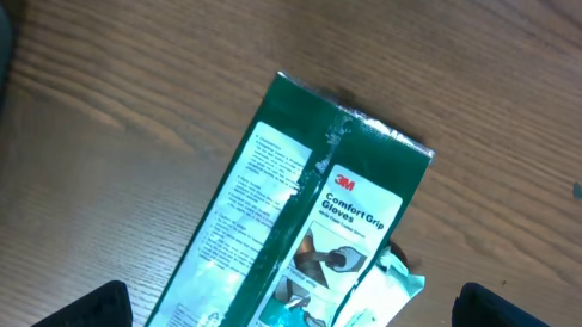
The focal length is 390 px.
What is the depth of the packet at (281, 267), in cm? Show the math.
Physical size: about 12.9 cm
Opposite edges: (199, 224), (345, 301)
Size in the image = sqrt((345 - 199)^2 + (301 - 224)^2) = 165 px
Distance = focal length * physical size / size in the image = 390 * 12.9 / 165 = 30.5 cm
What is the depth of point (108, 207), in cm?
31.2
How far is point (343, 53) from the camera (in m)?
0.32
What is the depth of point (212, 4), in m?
0.31
